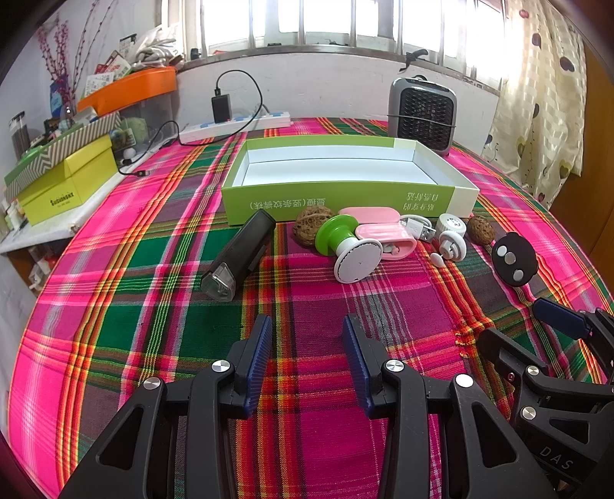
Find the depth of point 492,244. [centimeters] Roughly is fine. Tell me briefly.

Depth: 18 cm.

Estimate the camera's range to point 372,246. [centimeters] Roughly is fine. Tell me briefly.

Around 13 cm.

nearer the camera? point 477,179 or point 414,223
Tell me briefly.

That would be point 414,223.

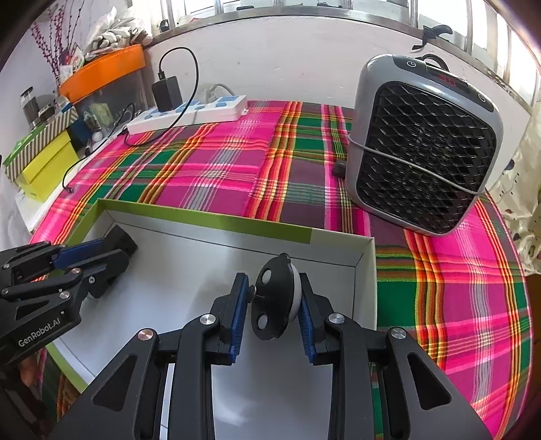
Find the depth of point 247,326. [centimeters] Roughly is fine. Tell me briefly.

Depth: 12 cm.

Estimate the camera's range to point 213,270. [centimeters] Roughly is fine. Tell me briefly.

Around 14 cm.

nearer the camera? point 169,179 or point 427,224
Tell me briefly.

That would be point 427,224.

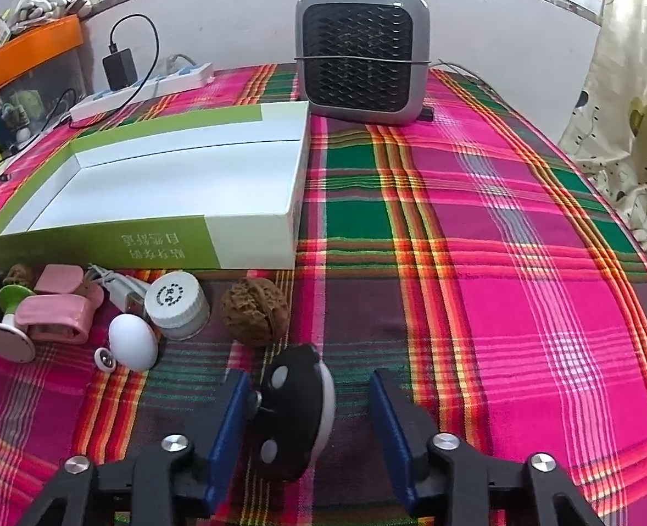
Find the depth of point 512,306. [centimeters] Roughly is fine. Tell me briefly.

Depth: 15 cm.

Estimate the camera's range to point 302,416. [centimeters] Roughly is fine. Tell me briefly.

Around 9 cm.

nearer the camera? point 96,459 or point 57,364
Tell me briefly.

That would be point 96,459.

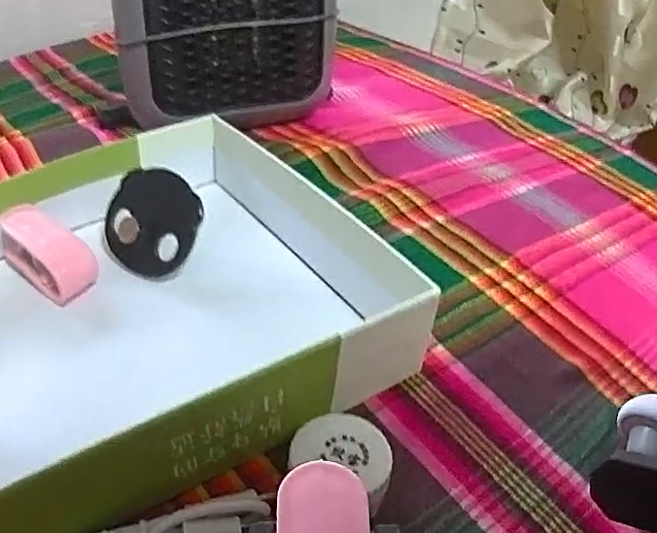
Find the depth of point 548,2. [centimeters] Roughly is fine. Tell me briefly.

Depth: 69 cm.

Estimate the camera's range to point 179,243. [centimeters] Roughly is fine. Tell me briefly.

Around 21 cm.

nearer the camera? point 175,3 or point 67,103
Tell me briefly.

That would be point 175,3.

